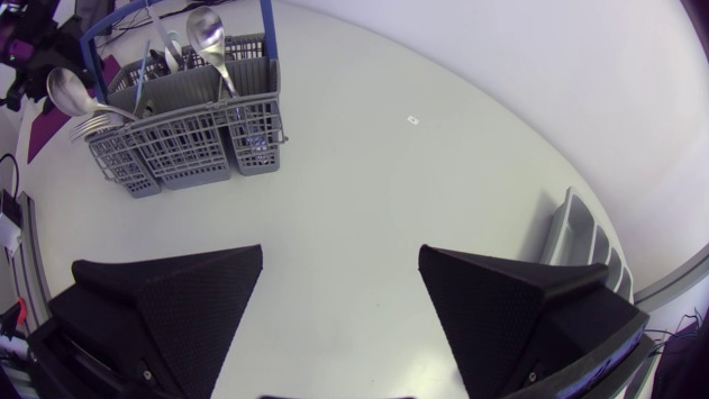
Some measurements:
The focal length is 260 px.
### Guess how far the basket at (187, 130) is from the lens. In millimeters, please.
Roughly 200 millimeters from the viewpoint.

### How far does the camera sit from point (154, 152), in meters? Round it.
About 0.20 meters.

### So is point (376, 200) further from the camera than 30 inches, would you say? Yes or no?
no

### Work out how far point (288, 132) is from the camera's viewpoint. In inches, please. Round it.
13 inches from the camera.

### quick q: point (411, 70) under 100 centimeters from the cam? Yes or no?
yes

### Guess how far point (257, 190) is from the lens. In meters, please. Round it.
About 0.29 meters from the camera.

